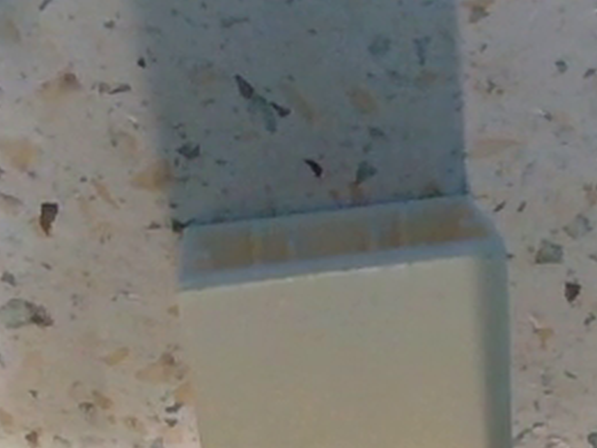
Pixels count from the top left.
Input: what is distance between the spot at pixel (230, 150) and the spot at pixel (396, 95)
[inches]
Output: 0.7 inches
Input: How far does the camera sit from the spot at pixel (439, 31)?
A: 3.7 inches
B: 5.3 inches
Output: A
Input: What's the z-distance of the spot at pixel (33, 145) from the camera?
A: 3.7 inches
B: 5.9 inches
Output: A
Input: Can you tell how far the spot at pixel (230, 150) is from the camera?
A: 3.8 inches
B: 8.2 inches
Output: A
Input: How far apart are the spot at pixel (219, 426) and the spot at pixel (33, 145) in real space, point to point?
A: 4.1 inches
B: 1.4 inches
C: 7.1 inches
D: 2.4 inches
Output: B
Input: What distance separates the spot at pixel (561, 178) from the camera?
A: 3.9 inches
B: 2.5 inches
Output: A
